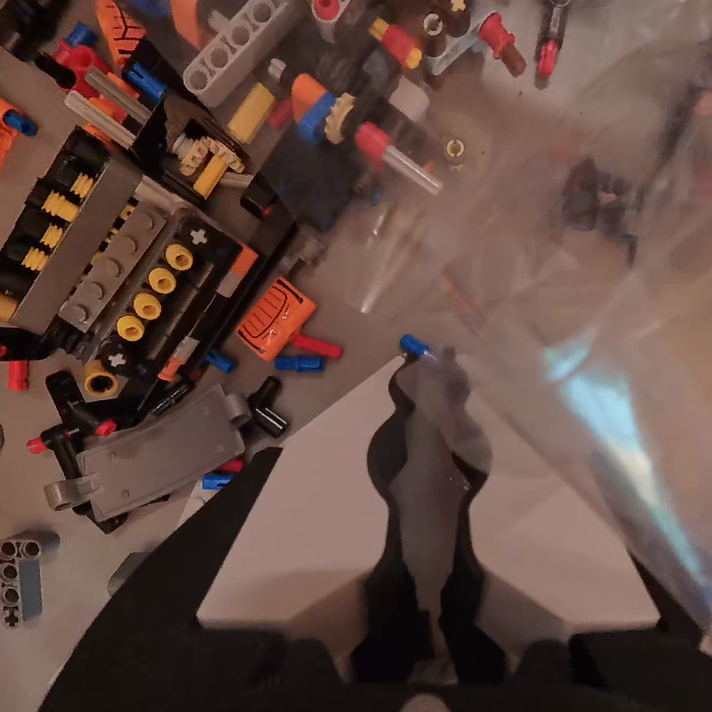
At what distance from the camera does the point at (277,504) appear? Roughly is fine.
3 inches
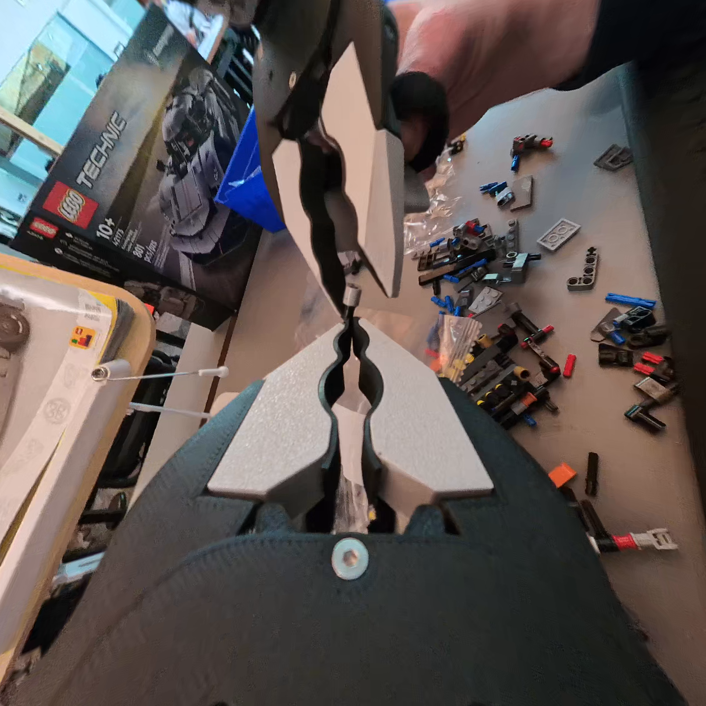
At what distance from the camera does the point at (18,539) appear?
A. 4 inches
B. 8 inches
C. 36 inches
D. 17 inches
B.
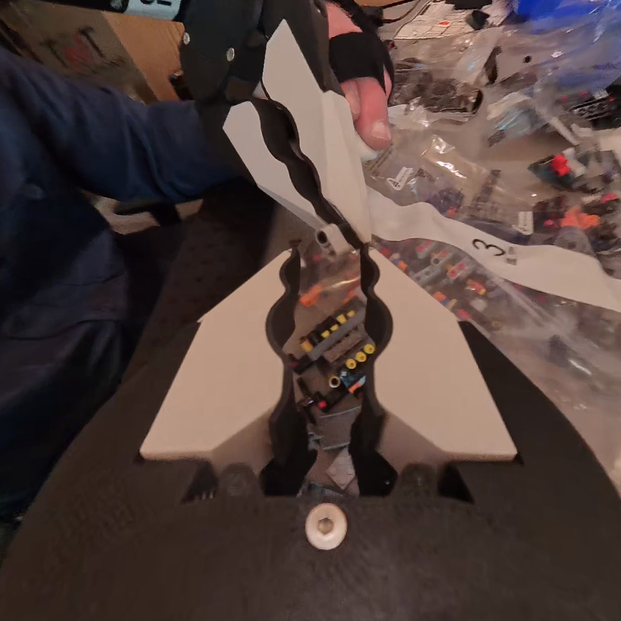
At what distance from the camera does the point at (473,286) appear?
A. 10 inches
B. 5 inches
A.
